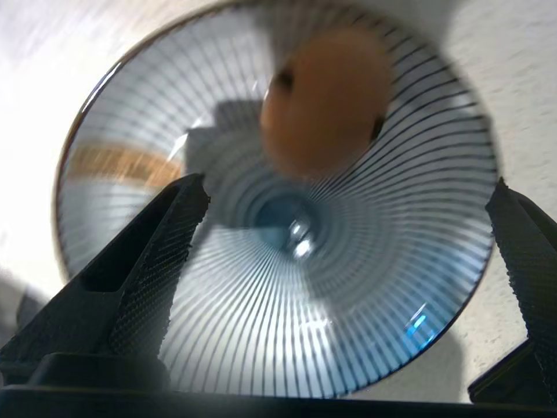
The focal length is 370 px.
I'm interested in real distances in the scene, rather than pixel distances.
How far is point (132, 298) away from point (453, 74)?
0.507 ft

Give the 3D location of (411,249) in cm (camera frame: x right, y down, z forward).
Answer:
(6.8, 2.1, 18.7)

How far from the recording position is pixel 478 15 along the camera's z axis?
0.16 meters

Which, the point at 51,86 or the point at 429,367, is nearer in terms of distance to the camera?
the point at 51,86

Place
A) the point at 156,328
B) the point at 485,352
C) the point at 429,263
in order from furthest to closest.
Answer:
1. the point at 485,352
2. the point at 429,263
3. the point at 156,328

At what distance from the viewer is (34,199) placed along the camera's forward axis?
176 mm

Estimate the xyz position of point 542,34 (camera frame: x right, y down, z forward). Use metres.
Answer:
(0.124, -0.082, 0.164)

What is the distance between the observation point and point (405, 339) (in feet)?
0.63

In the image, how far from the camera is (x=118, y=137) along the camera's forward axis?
0.16 meters

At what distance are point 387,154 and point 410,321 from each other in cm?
8.8

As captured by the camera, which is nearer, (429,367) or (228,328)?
(228,328)

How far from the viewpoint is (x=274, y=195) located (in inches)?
6.98

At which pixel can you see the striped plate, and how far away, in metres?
(345, 324), 0.197 metres

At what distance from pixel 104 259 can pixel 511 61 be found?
0.19 m

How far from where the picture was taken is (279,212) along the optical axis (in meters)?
0.18

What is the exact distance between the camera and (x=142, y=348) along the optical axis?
89 millimetres

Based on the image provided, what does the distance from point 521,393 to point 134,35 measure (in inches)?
11.64

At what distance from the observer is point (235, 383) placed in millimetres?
195
